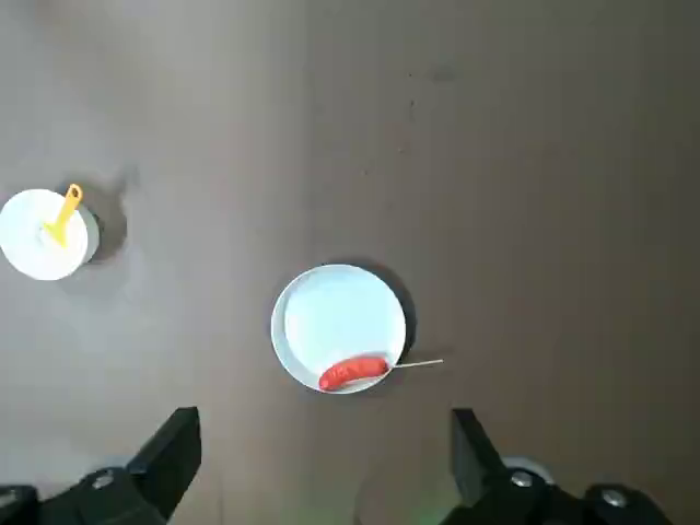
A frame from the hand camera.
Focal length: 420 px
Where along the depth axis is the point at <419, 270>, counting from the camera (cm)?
About 57.9 cm.

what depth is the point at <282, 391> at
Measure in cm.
About 61.2 cm.

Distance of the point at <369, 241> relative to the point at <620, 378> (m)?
About 0.404 m.

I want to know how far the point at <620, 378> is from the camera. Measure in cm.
About 59.1 cm.

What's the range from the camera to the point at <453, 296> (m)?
About 0.582 m.

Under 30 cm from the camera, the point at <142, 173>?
Nope.

